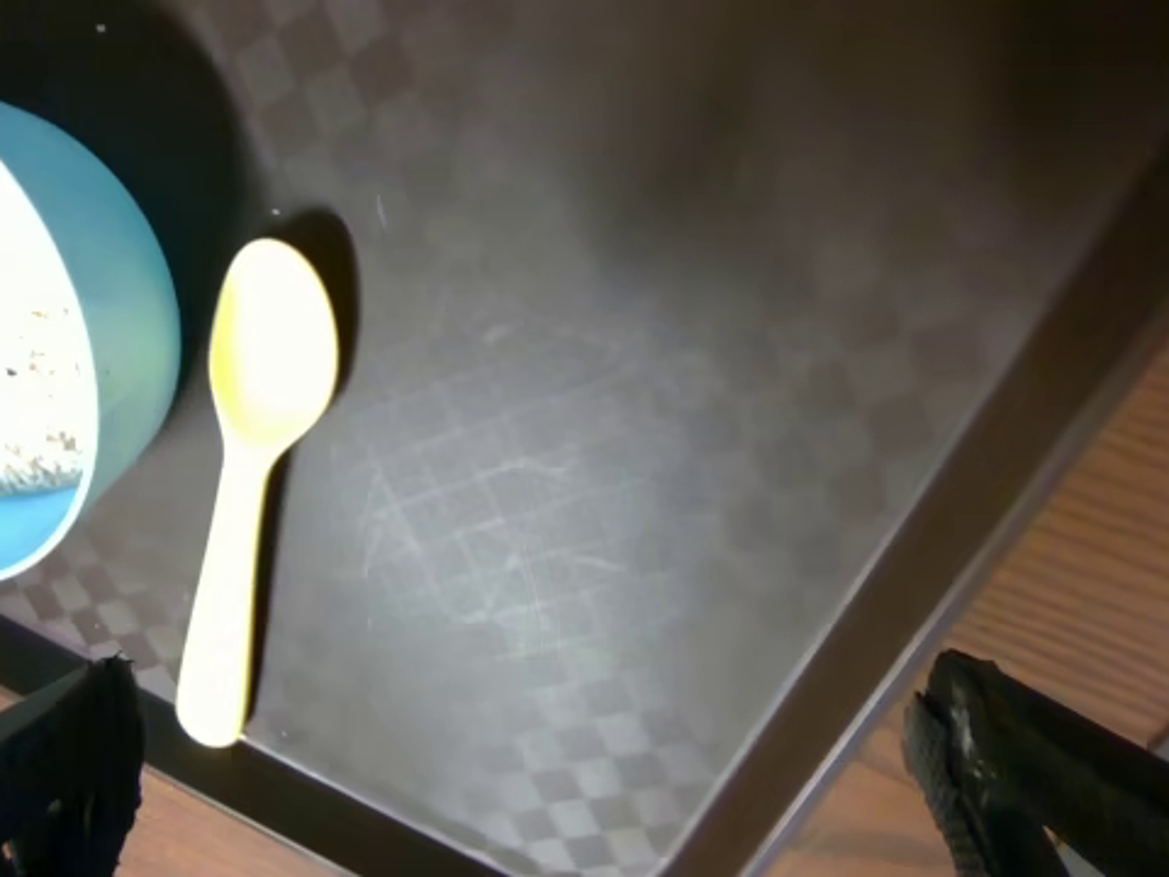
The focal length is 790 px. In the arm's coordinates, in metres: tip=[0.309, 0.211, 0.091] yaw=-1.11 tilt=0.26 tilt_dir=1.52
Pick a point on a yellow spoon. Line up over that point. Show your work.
Yellow spoon: at (271, 339)
Going straight down, the gripper lands at: (614, 458)
Offset right in the picture ≈ -0.084 m
Offset up in the picture ≈ 0.027 m
Picture right, in the arm's axes = (cos(yaw), sin(yaw)) = (cos(-1.11), sin(-1.11)) = (0.445, -0.896)
Picture up, in the arm's axes = (-sin(yaw), cos(yaw)) = (0.896, 0.445)
Move = offset right × picture right + offset up × picture up = -0.084 × (0.445, -0.896) + 0.027 × (0.896, 0.445) = (-0.013, 0.087) m
Goal = tip + move = (0.309, 0.211) + (-0.013, 0.087) = (0.296, 0.298) m
Distance to move = √((-0.013)² + 0.087²) = 0.088 m
Lined up to begin with (within 0.02 m)? 0.088 ≥ 0.02, so no
